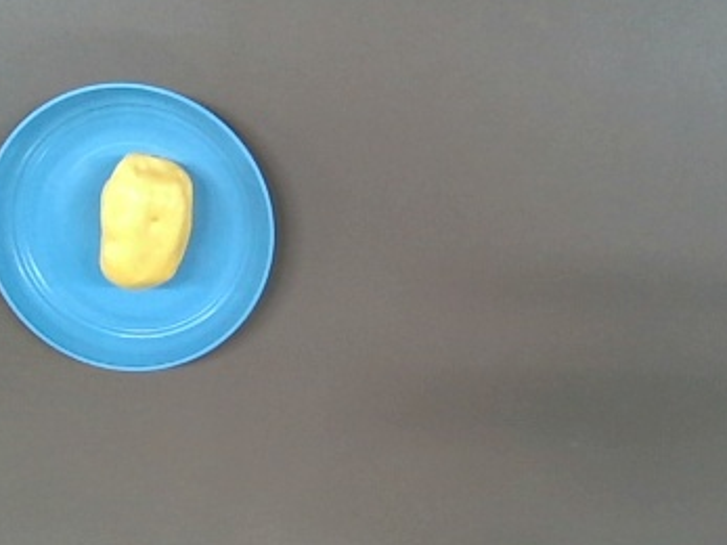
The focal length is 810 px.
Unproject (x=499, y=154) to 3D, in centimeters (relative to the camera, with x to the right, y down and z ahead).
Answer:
(9.4, -8.2, 57.3)

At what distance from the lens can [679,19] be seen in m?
0.560

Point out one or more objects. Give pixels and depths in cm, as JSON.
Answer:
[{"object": "potato", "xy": [145, 219], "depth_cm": 51.2}, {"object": "plate", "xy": [229, 227], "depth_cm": 56.3}]

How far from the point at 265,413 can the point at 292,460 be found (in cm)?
4.3

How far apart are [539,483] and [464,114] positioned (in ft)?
0.938

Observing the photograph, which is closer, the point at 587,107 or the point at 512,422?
the point at 587,107

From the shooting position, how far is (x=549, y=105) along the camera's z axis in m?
0.567

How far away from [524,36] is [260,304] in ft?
0.852

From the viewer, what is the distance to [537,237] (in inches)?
23.13

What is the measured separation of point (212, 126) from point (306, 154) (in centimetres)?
6.8

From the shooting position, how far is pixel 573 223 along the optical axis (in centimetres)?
58.7

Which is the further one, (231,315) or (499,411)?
(499,411)

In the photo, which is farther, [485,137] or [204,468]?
[204,468]

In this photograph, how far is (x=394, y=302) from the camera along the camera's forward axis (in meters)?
0.591

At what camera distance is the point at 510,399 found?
61.4 centimetres

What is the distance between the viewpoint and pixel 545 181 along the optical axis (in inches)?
22.79

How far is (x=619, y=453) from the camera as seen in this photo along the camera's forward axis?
0.629m

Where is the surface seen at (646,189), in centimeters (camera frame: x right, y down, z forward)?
(19.8, -5.8, 58.5)
